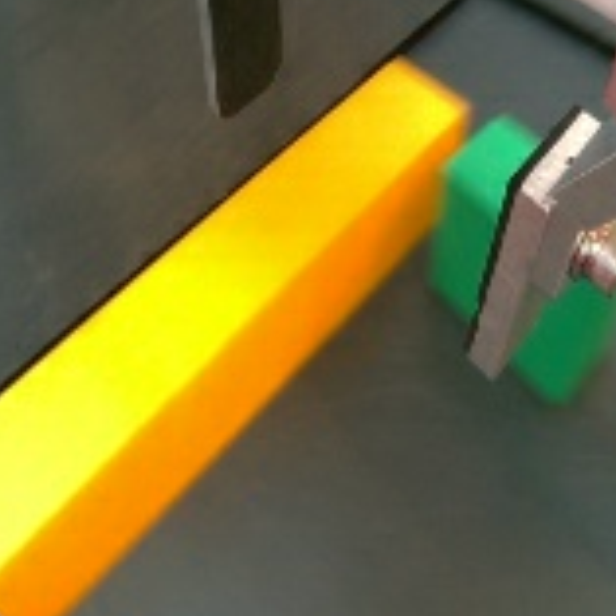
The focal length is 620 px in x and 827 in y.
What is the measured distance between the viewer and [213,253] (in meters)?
0.204

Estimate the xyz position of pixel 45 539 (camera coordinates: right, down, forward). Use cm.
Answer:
(-7.0, 4.6, 16.4)

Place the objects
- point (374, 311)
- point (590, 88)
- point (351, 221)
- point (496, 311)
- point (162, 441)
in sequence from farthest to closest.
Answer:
point (590, 88) > point (374, 311) > point (351, 221) > point (162, 441) > point (496, 311)

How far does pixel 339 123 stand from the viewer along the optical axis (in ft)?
0.765

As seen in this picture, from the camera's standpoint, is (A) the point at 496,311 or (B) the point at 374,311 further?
(B) the point at 374,311

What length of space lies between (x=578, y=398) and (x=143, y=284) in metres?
0.151

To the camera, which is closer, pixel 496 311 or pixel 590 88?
pixel 496 311

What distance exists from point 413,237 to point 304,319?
6.1 cm

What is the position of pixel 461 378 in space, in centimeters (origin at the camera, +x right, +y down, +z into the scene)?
(5.5, 1.9, 21.8)

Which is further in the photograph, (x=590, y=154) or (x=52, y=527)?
(x=52, y=527)

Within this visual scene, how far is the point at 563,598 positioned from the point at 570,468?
0.110ft

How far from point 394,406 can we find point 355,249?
0.044m

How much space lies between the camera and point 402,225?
23.6 centimetres

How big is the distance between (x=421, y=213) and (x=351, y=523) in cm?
9.9

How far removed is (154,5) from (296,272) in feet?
0.365

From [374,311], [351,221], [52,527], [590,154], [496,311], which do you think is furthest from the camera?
[374,311]

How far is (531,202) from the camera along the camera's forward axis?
0.361ft

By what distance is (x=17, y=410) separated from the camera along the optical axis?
0.179 metres

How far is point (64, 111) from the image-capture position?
23.0cm

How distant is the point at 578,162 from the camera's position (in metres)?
0.106

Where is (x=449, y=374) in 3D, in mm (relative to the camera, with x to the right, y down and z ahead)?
(51, 18, 220)

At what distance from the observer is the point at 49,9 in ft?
0.746

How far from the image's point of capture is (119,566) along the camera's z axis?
0.192 meters
